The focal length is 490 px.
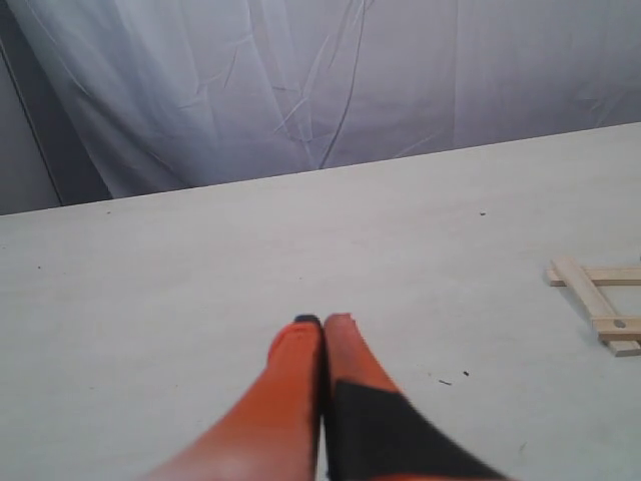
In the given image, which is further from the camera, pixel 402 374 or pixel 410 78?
pixel 410 78

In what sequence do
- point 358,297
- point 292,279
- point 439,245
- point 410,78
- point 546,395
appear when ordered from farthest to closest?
point 410,78 → point 439,245 → point 292,279 → point 358,297 → point 546,395

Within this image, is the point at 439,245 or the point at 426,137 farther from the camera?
the point at 426,137

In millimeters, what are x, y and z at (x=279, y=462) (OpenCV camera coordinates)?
(-5, 30, 62)

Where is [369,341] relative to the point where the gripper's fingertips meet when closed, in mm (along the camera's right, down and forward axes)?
(37, 64, 266)

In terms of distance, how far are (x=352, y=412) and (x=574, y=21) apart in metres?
0.818

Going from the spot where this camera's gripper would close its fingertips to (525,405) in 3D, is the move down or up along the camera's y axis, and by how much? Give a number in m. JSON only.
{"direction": "down", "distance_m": 0.089}

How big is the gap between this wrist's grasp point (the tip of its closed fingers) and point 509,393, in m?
0.259

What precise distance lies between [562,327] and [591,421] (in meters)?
0.089

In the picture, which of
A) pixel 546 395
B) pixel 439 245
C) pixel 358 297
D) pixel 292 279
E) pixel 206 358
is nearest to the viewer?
pixel 546 395

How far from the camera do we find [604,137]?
72.3 cm

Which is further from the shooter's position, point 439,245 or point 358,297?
point 439,245

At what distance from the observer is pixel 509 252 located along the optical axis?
1.574 ft

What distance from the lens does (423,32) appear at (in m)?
0.714

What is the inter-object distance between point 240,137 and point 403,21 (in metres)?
0.296

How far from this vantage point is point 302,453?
64 mm

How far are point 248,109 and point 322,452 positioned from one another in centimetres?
56.7

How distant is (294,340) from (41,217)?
649 mm

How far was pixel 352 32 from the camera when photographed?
70.3 centimetres

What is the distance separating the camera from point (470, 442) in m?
0.300

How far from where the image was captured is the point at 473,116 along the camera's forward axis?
2.606 feet

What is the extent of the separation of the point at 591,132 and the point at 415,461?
2.634ft

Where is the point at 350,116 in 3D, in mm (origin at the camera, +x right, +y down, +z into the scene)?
(49, -159, 771)

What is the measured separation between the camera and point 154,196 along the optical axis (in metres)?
0.671

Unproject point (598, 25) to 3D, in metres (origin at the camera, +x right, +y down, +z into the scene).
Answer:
(0.415, -0.286, 0.740)

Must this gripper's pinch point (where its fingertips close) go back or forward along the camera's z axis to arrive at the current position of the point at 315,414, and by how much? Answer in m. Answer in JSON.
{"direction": "back", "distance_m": 0.031}

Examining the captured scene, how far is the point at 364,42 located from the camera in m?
0.713
